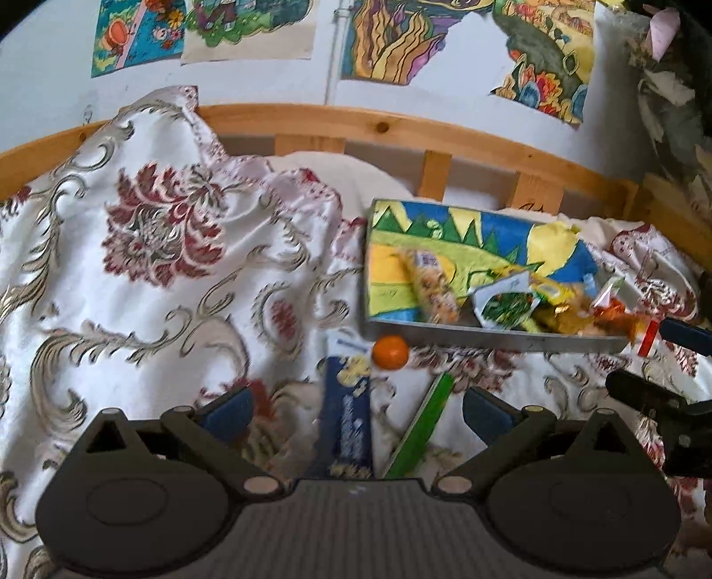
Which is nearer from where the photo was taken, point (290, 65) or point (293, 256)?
point (293, 256)

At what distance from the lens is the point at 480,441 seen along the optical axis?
24.1 cm

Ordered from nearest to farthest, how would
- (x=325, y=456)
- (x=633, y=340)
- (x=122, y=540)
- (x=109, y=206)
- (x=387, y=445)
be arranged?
(x=122, y=540), (x=325, y=456), (x=387, y=445), (x=109, y=206), (x=633, y=340)

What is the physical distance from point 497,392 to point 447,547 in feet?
0.887

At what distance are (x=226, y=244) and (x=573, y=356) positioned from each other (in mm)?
424

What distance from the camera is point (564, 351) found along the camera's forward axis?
1.078 ft

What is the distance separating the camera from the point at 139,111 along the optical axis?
0.292m

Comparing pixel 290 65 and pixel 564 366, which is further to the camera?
pixel 290 65

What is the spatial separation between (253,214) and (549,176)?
0.547m

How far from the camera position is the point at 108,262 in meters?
0.239

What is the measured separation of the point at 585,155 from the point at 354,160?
0.542 metres

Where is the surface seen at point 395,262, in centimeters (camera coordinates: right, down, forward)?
(4.8, -6.1, 42.6)

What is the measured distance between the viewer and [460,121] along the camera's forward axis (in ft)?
1.773

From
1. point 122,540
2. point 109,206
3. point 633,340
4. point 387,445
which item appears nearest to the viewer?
point 122,540

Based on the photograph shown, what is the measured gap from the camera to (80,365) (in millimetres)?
173

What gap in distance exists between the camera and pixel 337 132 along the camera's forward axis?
492 mm

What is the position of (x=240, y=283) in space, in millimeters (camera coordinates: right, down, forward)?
(-106, -23, 282)

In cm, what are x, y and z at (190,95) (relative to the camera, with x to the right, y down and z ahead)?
(-27.7, -35.2, 40.7)

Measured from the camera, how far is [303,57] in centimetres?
45.9

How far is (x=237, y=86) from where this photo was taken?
0.479 meters

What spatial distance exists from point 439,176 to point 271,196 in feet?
1.010

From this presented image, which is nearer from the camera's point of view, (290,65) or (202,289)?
(202,289)

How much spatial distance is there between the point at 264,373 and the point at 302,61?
1.789 ft
